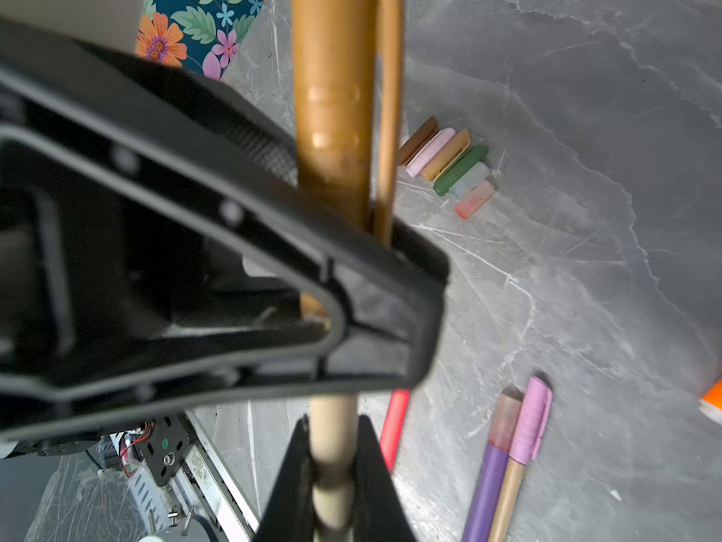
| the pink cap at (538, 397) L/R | right |
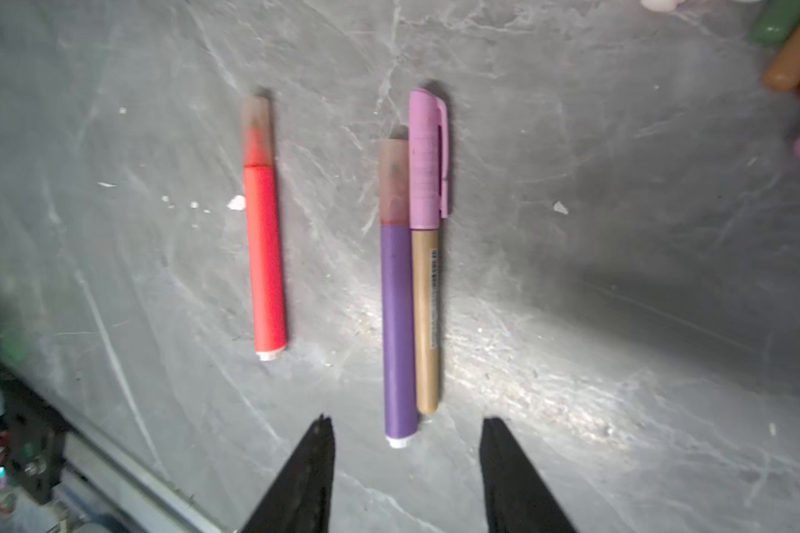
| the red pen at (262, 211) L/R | left |
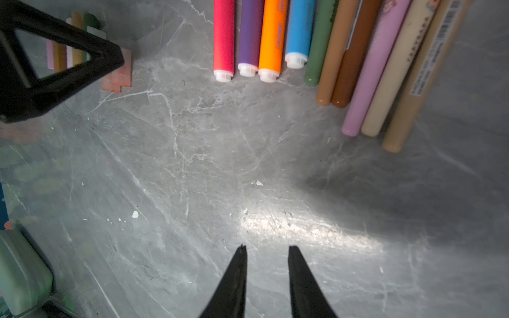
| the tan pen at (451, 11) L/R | right |
